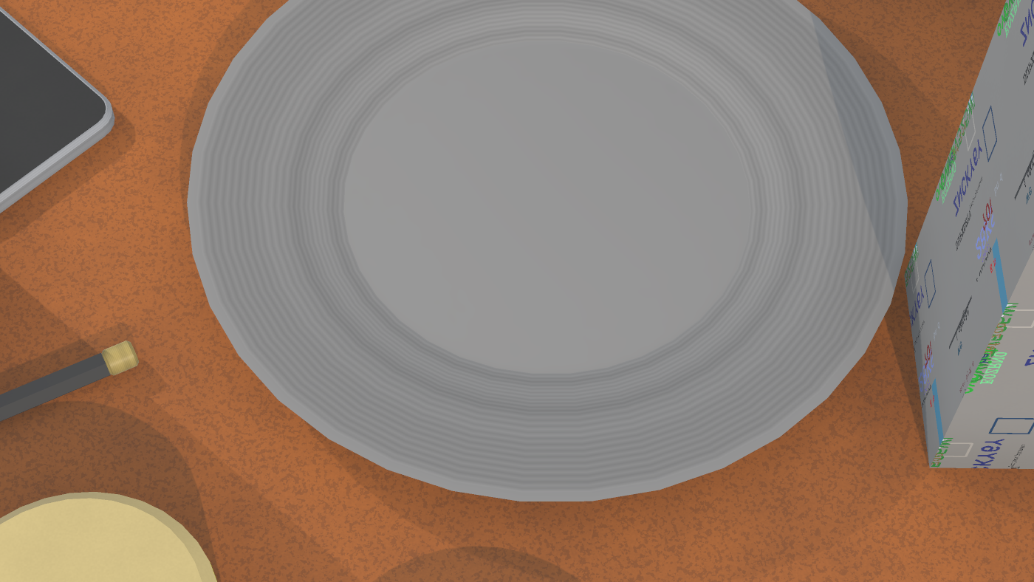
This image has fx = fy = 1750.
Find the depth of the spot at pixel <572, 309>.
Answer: 592 millimetres
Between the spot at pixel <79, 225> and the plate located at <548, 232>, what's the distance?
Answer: 164 millimetres
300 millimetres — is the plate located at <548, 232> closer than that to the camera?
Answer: no
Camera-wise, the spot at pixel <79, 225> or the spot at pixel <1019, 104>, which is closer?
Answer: the spot at pixel <1019, 104>
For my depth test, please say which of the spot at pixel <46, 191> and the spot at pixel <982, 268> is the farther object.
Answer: the spot at pixel <46, 191>
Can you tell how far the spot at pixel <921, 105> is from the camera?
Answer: 645 millimetres
